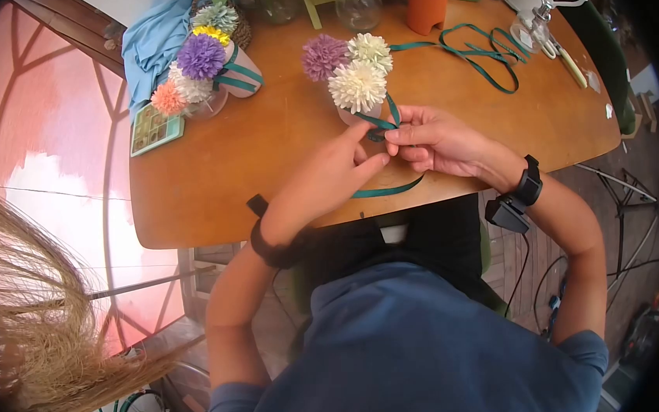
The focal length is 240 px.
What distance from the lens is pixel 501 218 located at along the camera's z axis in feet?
0.814

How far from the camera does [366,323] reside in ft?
1.024

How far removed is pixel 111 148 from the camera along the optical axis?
727mm

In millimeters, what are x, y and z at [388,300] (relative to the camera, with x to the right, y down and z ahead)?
(92, 145, 342)

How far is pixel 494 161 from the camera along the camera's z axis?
0.744ft

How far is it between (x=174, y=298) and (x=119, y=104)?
1144 mm

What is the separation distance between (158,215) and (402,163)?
0.466 meters

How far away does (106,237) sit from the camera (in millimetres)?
705

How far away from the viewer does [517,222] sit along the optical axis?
0.801 feet

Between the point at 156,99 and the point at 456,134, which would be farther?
the point at 156,99

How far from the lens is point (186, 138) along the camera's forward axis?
40.4 centimetres

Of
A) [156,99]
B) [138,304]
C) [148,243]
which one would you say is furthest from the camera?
[138,304]

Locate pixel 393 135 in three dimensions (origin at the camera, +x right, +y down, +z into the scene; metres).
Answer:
(0.073, -0.079, 0.257)

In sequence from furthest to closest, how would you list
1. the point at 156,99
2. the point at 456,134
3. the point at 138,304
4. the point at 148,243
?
the point at 138,304 > the point at 148,243 > the point at 156,99 > the point at 456,134

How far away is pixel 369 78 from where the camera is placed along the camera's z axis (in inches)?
8.77

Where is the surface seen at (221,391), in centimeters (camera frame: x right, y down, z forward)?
(-12.1, 21.8, 19.7)

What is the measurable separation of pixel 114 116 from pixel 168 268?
36.49 inches

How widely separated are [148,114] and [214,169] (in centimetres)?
26.3

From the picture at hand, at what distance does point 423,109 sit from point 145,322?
1430 millimetres

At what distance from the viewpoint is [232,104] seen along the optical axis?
0.389 metres

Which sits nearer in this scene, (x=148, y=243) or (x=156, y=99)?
(x=156, y=99)

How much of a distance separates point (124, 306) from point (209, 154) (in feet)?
3.313
